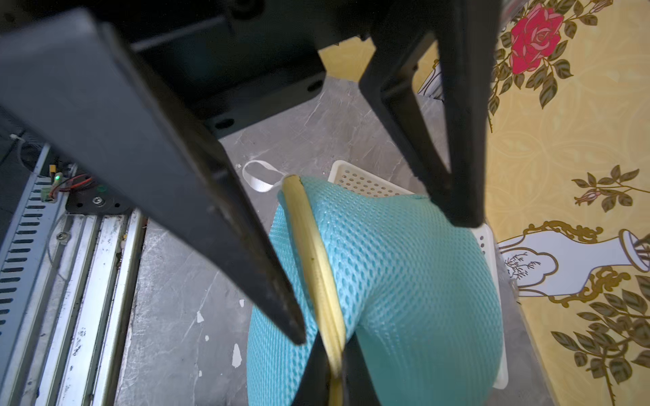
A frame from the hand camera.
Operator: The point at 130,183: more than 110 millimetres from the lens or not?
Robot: No
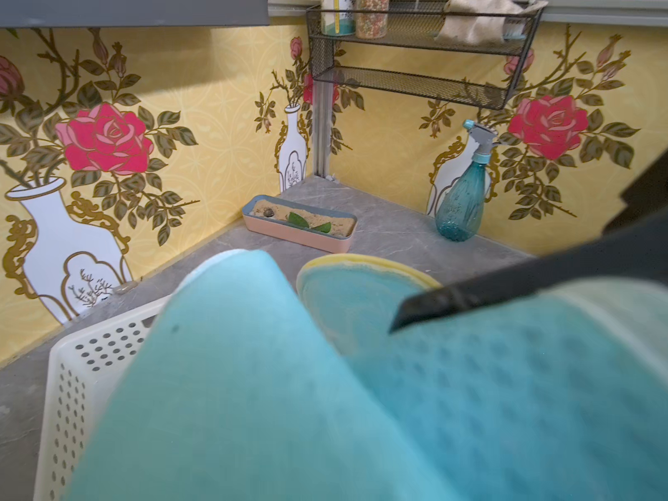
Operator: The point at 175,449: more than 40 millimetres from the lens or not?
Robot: Yes
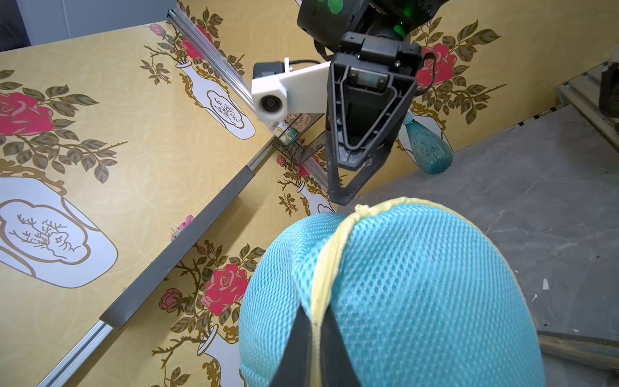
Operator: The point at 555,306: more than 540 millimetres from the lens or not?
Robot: No
